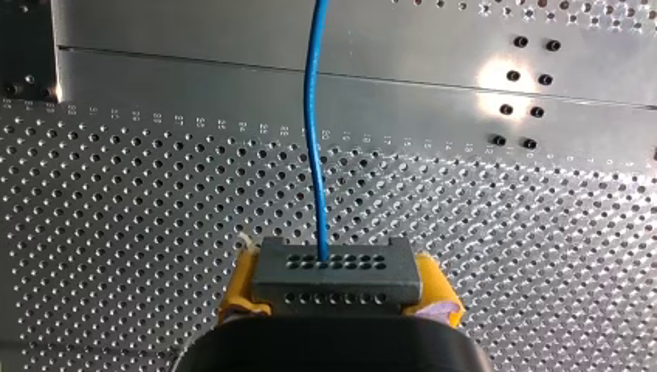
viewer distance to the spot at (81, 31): 42 centimeters
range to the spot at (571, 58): 43 centimeters
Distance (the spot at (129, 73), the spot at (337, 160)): 21 centimeters
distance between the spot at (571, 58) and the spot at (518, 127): 7 centimeters
